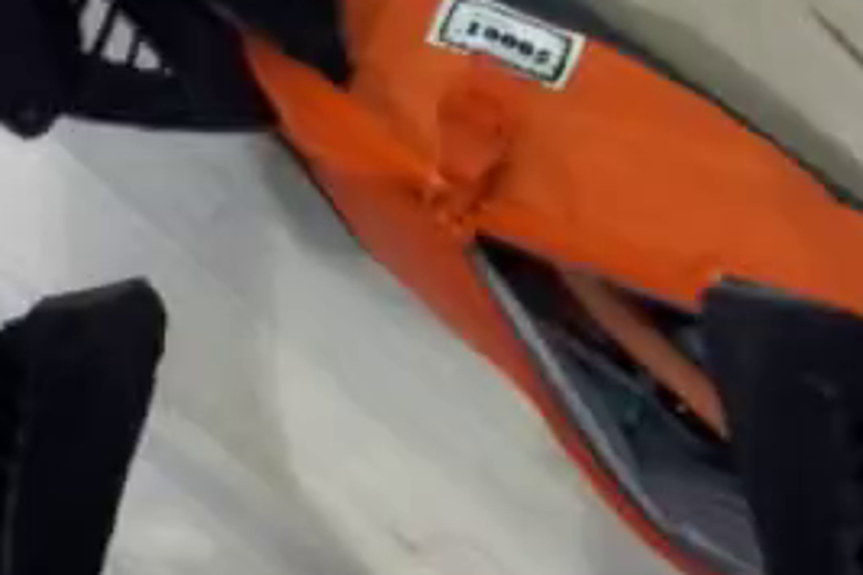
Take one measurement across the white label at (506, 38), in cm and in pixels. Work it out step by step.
Actual size ≈ 3.5 cm
Opposite edges: (440, 13), (573, 64)
Size in pixels = √((573 - 440)² + (64 - 13)²) = 142 px
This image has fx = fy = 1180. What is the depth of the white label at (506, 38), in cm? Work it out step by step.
Distance = focal length × actual size / size in pixels = 1180 × 3.5 / 142 = 29.1 cm
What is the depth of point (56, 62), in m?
0.240
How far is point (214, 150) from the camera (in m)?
0.359
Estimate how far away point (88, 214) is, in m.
0.370
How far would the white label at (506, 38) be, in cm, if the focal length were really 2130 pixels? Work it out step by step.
Distance = focal length × actual size / size in pixels = 2130 × 3.5 / 142 = 52.5 cm
